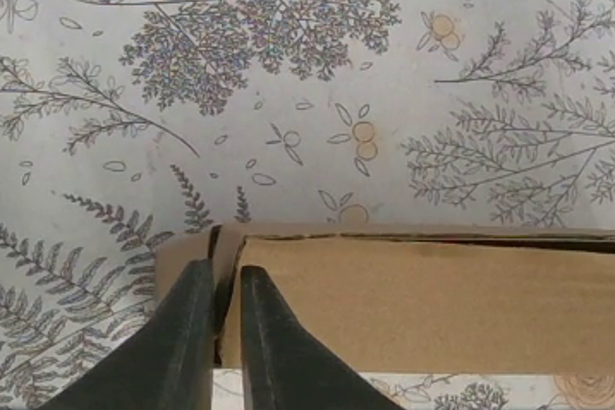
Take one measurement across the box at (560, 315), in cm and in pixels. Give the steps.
Actual span: about 3.4 cm
Edges: (560, 373), (562, 232)
Apparent span = sqrt((562 - 560)^2 + (373 - 232)^2) = 141 px
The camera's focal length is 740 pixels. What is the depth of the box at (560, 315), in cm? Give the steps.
Depth = focal length * actual span / apparent span = 740 * 3.4 / 141 = 17.8 cm
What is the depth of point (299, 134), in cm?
30.7
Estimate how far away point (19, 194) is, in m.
0.283
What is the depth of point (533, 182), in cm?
32.6
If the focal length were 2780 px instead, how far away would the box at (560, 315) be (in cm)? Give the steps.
Depth = focal length * actual span / apparent span = 2780 * 3.4 / 141 = 67.0 cm
